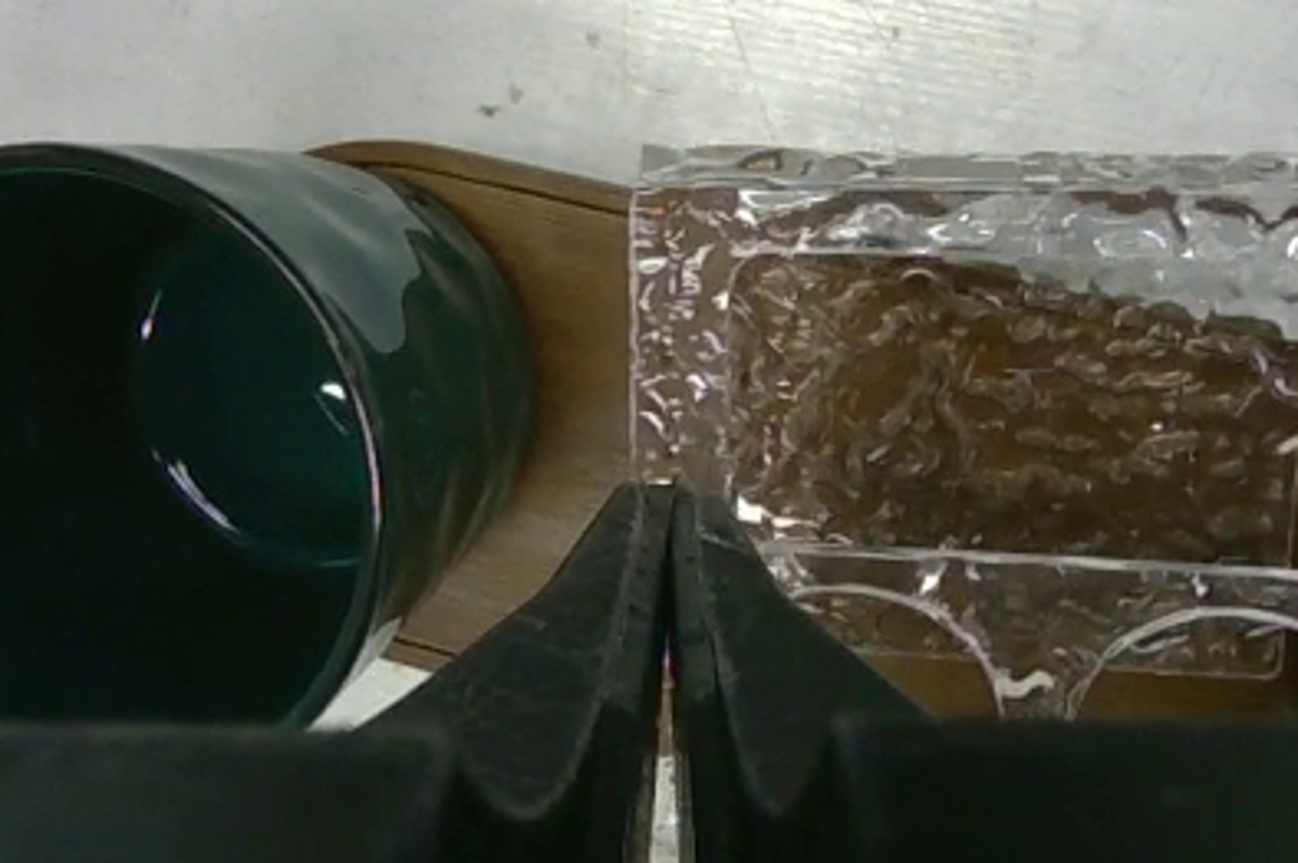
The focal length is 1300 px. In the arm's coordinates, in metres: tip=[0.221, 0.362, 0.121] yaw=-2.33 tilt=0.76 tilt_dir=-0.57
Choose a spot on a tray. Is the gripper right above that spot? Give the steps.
Tray: pixel (551, 228)
Where the gripper would land: (769, 378)
Error right in the picture ≈ -0.038 m
Error up in the picture ≈ 0.030 m
Picture right, in the arm's axes = (cos(yaw), sin(yaw)) = (cos(-2.33), sin(-2.33)) = (-0.688, -0.725)
Picture up, in the arm's axes = (-sin(yaw), cos(yaw)) = (0.725, -0.688)
Move = error right × picture right + error up × picture up = -0.038 × (-0.688, -0.725) + 0.030 × (0.725, -0.688) = (0.048, 0.007) m
Goal = tip + move = (0.221, 0.362) + (0.048, 0.007) = (0.269, 0.369) m
Distance to move = √(0.048² + 0.007²) = 0.049 m
Lined up (within 0.02 m)? 0.049 ≥ 0.02, so no
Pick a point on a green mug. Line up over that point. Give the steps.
Green mug: pixel (113, 433)
Where the gripper would land: (769, 378)
Error right in the picture ≈ -0.115 m
Error up in the picture ≈ -0.008 m
Picture right, in the arm's axes = (cos(yaw), sin(yaw)) = (cos(-2.33), sin(-2.33)) = (-0.688, -0.725)
Picture up, in the arm's axes = (-sin(yaw), cos(yaw)) = (0.725, -0.688)
Move = error right × picture right + error up × picture up = -0.115 × (-0.688, -0.725) + (-0.008) × (0.725, -0.688) = (0.073, 0.089) m
Goal = tip + move = (0.221, 0.362) + (0.073, 0.089) = (0.294, 0.451) m
Distance to move = √(0.073² + 0.089²) = 0.115 m
Lined up before moving (within 0.02 m)? 0.115 ≥ 0.02, so no
